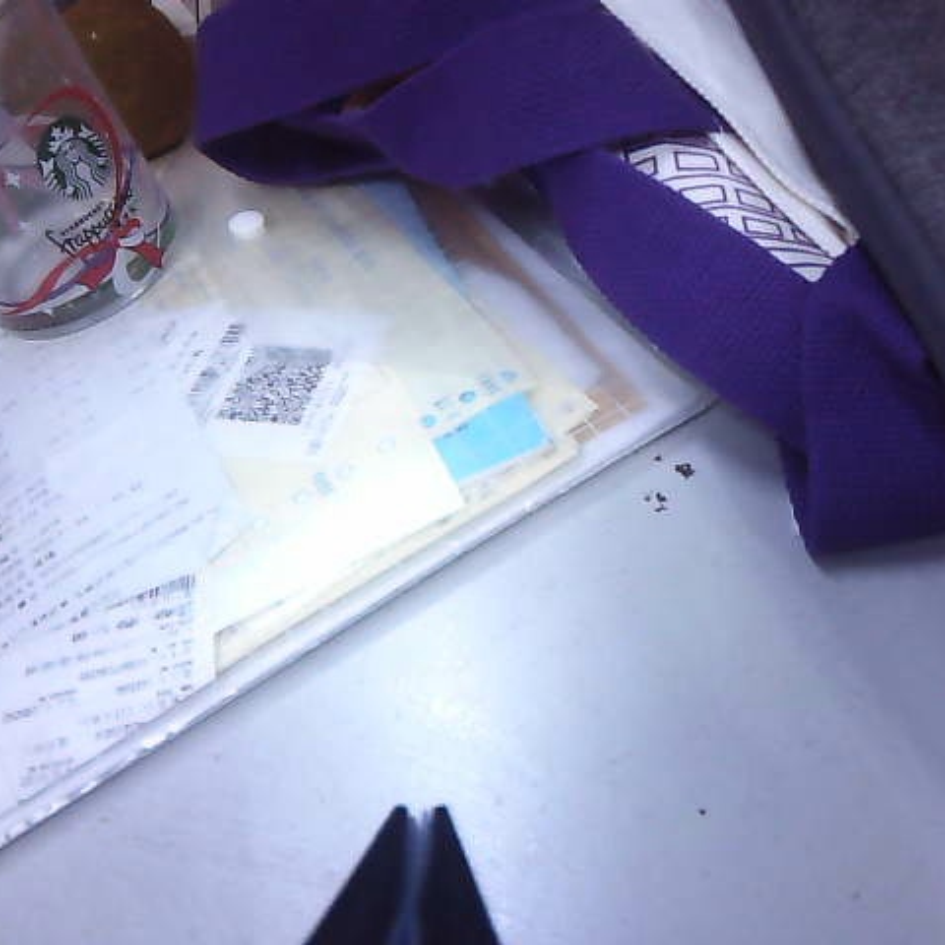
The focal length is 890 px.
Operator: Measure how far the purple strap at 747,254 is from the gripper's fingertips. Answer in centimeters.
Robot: 15.1cm
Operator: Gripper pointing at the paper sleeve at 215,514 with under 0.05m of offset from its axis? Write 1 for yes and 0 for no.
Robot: 0
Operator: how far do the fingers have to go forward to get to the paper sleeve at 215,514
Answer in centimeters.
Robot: 13.4cm
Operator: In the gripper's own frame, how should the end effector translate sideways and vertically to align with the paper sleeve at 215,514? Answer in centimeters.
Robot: left 7.0cm, down 5.4cm
